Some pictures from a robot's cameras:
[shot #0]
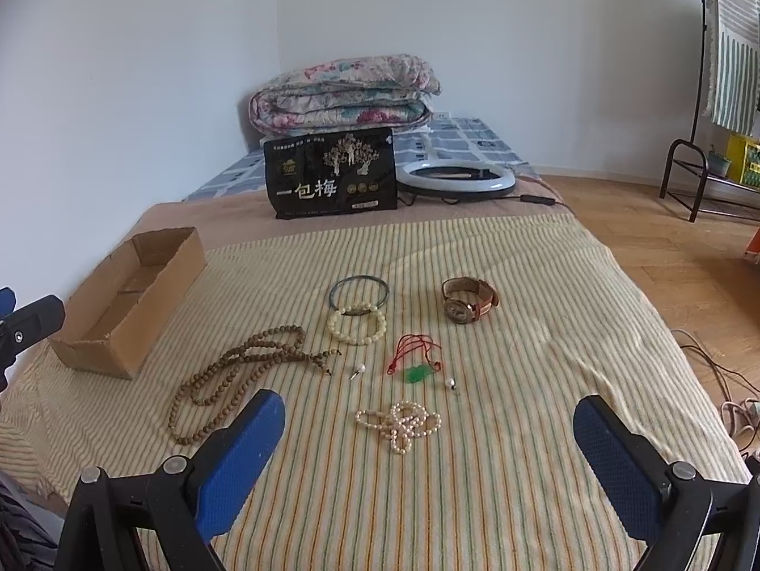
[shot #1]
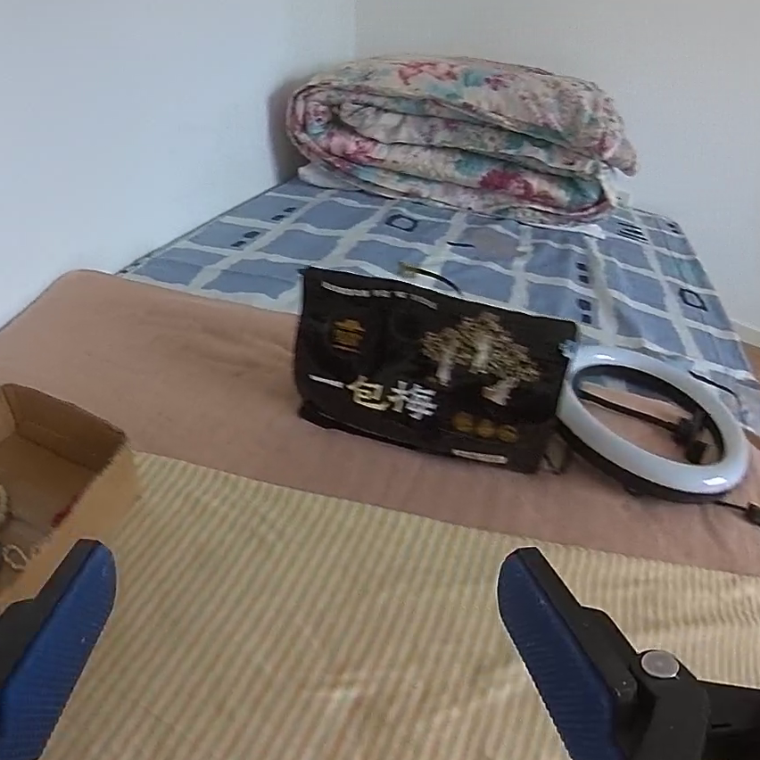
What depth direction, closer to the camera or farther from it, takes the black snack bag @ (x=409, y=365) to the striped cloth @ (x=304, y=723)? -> Closer.
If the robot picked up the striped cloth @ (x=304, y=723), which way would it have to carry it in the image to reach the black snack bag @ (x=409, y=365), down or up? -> Up.
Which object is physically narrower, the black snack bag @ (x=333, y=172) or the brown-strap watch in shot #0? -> The brown-strap watch.
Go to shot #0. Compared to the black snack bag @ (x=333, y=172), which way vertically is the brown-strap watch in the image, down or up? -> Down.
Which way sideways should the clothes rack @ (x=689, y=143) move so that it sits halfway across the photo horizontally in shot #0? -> Left.
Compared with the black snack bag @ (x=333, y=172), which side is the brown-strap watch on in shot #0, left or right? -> Right.
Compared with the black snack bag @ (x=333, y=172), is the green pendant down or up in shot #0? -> Down.
